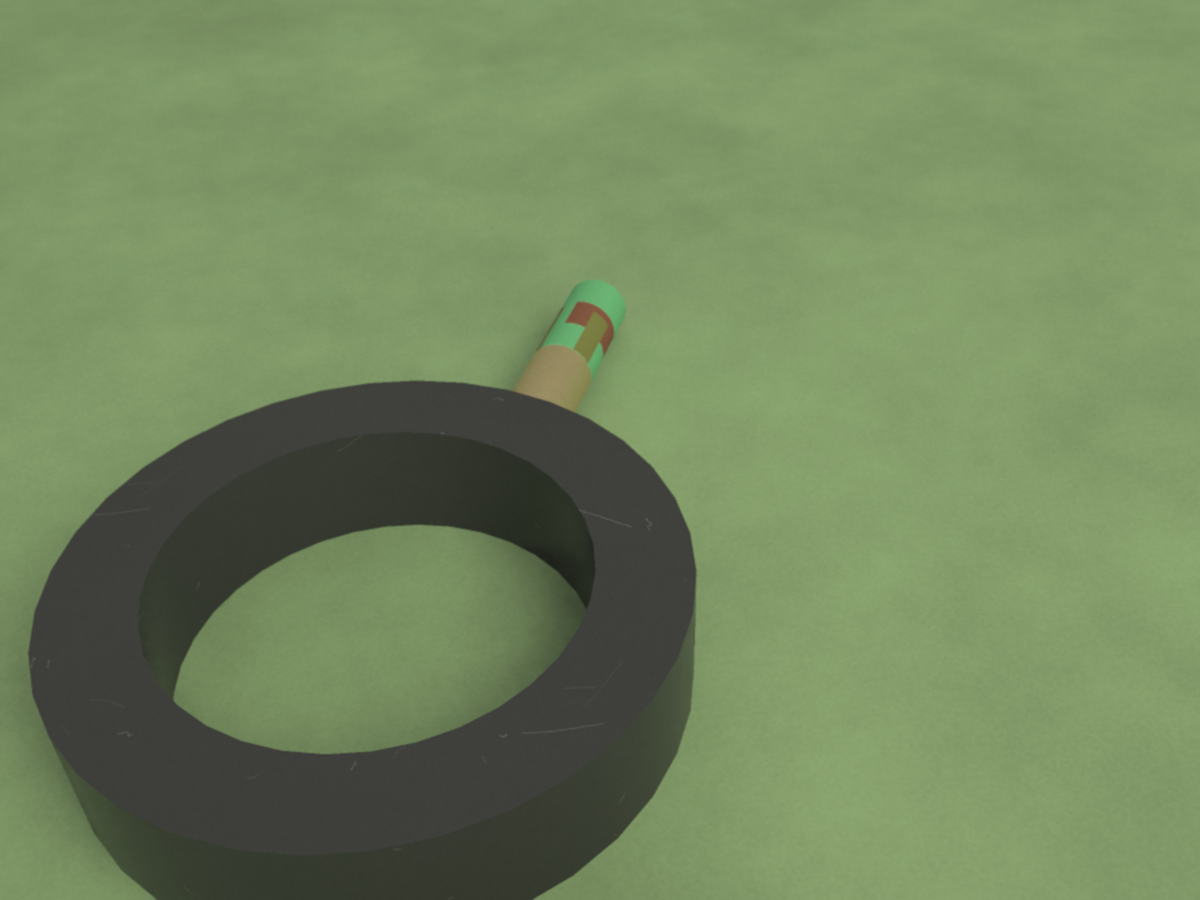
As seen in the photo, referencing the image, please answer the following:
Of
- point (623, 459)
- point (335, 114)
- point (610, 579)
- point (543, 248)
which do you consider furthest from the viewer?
point (335, 114)

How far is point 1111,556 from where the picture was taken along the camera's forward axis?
24.8 centimetres

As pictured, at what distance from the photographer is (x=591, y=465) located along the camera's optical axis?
9.30 inches

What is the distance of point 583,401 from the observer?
0.29 metres

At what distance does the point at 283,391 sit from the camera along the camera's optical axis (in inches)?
11.74

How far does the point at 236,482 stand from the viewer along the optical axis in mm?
237

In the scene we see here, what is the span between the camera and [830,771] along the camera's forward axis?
0.21 meters

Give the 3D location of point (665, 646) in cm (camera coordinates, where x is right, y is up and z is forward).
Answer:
(1.0, -3.1, 20.1)

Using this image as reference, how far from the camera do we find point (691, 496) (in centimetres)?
26.5

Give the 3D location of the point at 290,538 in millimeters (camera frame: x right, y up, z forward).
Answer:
(-61, -17, 253)

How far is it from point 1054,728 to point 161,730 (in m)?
0.14

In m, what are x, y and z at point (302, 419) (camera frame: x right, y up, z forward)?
(-0.058, 0.006, 0.250)

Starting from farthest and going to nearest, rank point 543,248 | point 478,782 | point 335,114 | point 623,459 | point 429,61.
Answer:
point 429,61 → point 335,114 → point 543,248 → point 623,459 → point 478,782

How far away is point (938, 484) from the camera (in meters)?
0.27

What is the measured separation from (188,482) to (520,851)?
97 mm

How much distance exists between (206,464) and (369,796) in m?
0.09

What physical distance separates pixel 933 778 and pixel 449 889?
81 millimetres

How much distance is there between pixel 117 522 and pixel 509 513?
0.235ft

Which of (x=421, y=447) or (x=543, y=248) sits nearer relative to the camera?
(x=421, y=447)

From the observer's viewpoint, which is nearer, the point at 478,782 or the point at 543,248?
the point at 478,782

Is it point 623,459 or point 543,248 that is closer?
point 623,459

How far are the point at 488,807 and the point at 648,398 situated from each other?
0.13 meters

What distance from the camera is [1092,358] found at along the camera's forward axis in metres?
0.30
